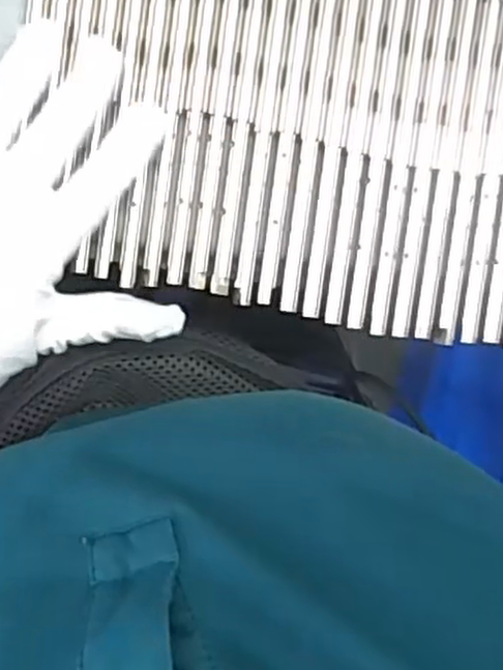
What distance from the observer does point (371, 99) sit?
1.087 feet

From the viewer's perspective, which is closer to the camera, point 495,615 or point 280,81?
point 495,615

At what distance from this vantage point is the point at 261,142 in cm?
32.3

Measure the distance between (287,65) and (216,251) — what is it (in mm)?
82

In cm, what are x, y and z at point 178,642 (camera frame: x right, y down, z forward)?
(-1.9, 7.6, 19.5)

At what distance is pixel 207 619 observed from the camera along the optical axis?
198 millimetres

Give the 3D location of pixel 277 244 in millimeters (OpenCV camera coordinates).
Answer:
(10, -38, 329)

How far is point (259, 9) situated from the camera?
0.317 metres

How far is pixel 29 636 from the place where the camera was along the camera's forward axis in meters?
0.191

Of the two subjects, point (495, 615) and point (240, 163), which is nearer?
point (495, 615)

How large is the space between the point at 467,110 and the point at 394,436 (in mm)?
159

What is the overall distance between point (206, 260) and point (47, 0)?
125mm

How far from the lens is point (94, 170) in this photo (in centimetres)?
29.7

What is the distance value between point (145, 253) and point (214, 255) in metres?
0.029

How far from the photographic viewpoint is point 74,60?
0.956ft

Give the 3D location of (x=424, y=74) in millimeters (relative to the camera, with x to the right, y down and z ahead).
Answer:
(71, -110, 334)

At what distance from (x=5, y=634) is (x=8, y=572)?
17 millimetres

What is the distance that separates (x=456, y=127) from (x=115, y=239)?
0.152 m

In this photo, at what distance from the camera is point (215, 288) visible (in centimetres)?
32.6

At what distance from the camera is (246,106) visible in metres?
0.320

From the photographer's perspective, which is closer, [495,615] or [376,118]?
[495,615]
